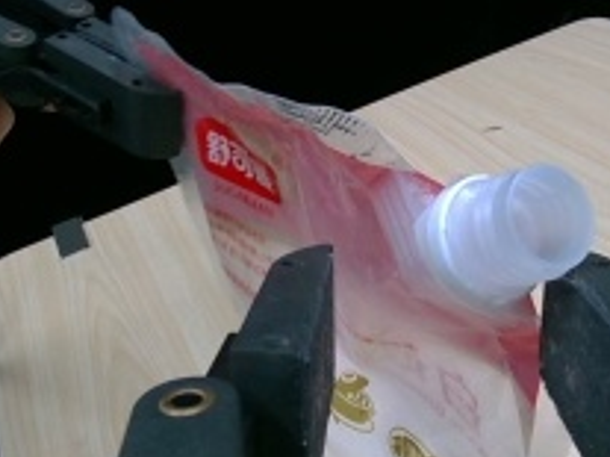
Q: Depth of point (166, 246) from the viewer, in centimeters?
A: 46 centimeters
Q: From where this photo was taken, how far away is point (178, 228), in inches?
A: 19 inches
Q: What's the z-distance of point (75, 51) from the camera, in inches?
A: 7 inches
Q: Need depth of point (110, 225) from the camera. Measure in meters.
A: 0.49 meters
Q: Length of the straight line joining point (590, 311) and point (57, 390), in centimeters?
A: 35 centimeters
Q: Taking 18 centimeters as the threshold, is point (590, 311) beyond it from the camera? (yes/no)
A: no
